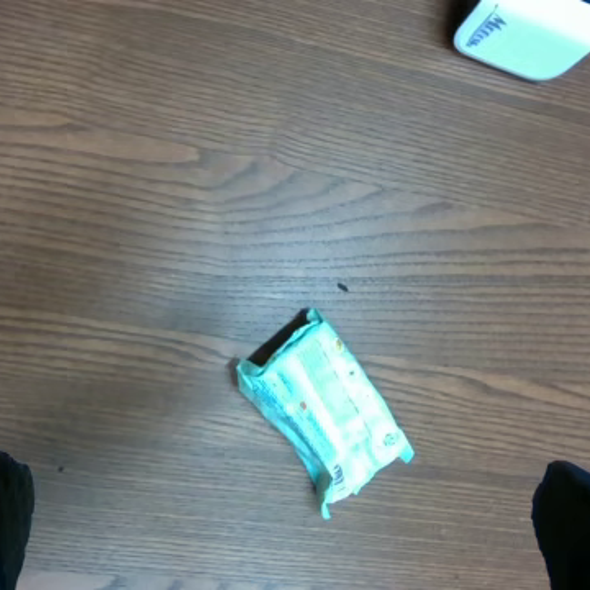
Does the teal tissue pack lie on the left-hand or right-hand side of the gripper?
Right
Could you tell me how far to the left or right the white scanner is from the fingers in inches?
6.7 inches to the right
I want to point straight at the white scanner. In my camera view, up or down?
Up
Tell me how much farther the gripper must advance to line up with the teal tissue pack. Use inches.
8.2 inches
